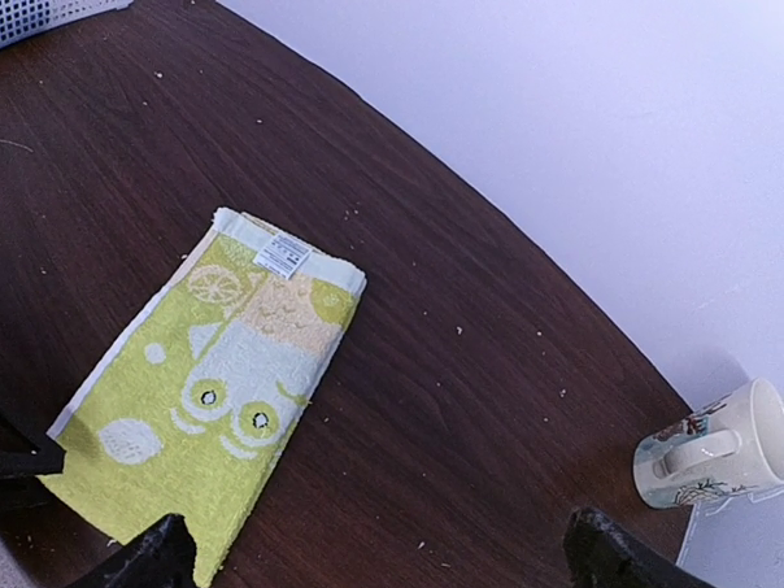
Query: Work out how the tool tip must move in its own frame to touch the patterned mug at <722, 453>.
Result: 24.9 cm right, then 10.5 cm down, then 11.4 cm forward
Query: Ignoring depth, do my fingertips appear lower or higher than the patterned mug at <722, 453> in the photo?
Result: lower
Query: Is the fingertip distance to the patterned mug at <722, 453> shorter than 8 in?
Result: no
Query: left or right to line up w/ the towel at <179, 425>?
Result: left
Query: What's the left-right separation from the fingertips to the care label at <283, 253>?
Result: 6.9 cm left
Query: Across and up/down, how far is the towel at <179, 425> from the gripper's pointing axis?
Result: 11.9 cm left, then 7.3 cm down
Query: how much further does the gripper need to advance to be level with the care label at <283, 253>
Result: roughly 24.2 cm
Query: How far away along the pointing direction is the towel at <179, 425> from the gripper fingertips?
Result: roughly 12.9 cm
